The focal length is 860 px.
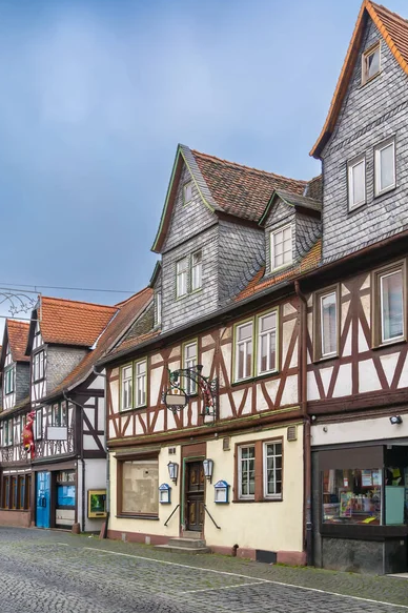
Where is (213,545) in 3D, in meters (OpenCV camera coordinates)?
(0.26, 6.25, 22.53)

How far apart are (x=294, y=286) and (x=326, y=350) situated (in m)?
1.68

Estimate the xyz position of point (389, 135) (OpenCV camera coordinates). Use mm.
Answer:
(3819, -3527, 17674)

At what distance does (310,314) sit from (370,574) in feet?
19.0

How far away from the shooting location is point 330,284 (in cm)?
1859

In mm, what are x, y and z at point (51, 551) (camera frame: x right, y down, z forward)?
(-4149, 6644, 23332)

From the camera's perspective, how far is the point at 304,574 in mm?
16959

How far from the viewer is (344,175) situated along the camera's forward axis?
19.0 m

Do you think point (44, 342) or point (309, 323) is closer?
point (309, 323)

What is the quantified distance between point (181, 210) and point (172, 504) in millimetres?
8804

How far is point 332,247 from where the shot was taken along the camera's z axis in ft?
62.6

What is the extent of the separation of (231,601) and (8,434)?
114ft

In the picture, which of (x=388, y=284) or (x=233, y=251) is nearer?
(x=388, y=284)

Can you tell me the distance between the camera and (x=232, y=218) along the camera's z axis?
79.6 ft

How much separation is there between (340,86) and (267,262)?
211 inches

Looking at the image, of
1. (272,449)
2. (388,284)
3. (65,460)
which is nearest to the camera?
(388,284)

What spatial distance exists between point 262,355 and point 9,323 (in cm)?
2763

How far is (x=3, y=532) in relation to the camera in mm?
34156

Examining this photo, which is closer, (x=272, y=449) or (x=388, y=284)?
(x=388, y=284)

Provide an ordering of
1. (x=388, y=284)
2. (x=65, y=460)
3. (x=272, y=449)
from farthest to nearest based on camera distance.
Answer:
1. (x=65, y=460)
2. (x=272, y=449)
3. (x=388, y=284)

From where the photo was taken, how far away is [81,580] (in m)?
16.1

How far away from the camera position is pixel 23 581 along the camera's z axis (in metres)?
15.9

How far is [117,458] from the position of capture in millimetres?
29249
